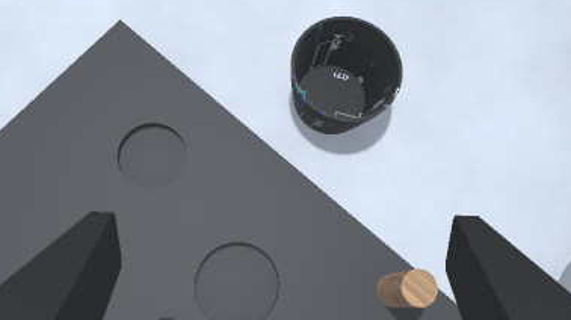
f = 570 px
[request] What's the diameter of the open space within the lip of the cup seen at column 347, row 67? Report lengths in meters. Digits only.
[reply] 0.047
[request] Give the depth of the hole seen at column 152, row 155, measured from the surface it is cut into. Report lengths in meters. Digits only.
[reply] 0.006
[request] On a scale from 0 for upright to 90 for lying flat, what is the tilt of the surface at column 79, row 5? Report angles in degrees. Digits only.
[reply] 90
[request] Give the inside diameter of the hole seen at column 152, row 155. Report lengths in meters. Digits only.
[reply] 0.032
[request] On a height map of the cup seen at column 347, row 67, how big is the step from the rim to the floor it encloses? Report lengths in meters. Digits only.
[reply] 0.038
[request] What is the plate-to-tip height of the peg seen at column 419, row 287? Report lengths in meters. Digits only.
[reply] 0.037
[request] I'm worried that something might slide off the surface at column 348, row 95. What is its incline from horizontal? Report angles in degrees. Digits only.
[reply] 0
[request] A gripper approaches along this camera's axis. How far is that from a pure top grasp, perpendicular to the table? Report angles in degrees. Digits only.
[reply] 16
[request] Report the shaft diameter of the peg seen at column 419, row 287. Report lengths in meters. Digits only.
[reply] 0.015
